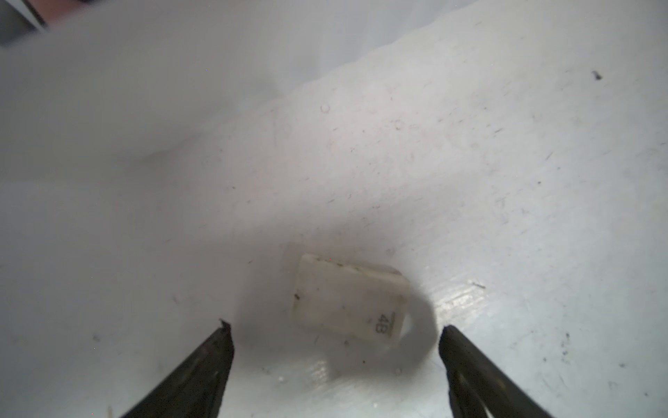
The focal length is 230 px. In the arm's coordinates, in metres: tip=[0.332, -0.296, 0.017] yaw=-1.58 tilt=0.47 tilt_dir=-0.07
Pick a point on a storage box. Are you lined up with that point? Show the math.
Storage box: at (145, 91)
Spot straight below the gripper: (332, 328)
Gap right in the image ≈ -0.074 m
Gap up in the image ≈ 0.093 m
Image right, in the arm's axes = (cos(yaw), sin(yaw)) = (cos(-1.58), sin(-1.58)) = (-0.009, -1.000)
Image up, in the arm's axes = (-sin(yaw), cos(yaw)) = (1.000, -0.009)
Move = gap right × image right + gap up × image up = -0.074 × (-0.009, -1.000) + 0.093 × (1.000, -0.009) = (0.094, 0.073) m
Target = tip + move = (0.332, -0.296) + (0.094, 0.073) = (0.426, -0.223) m
Distance to move = √(0.094² + 0.073²) = 0.119 m
Lined up (within 0.02 m)? 0.119 ≥ 0.02, so no
